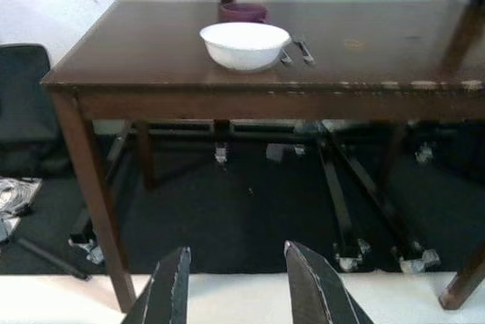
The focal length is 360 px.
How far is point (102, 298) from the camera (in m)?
1.011
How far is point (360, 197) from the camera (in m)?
1.291
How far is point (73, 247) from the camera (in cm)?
112.3
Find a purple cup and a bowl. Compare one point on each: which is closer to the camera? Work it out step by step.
Purple cup: pixel (232, 12), depth ≈ 73.7 cm
Bowl: pixel (240, 52), depth ≈ 59.6 cm
Compare the depths: 59.6 < 73.7
Closer to the camera: bowl
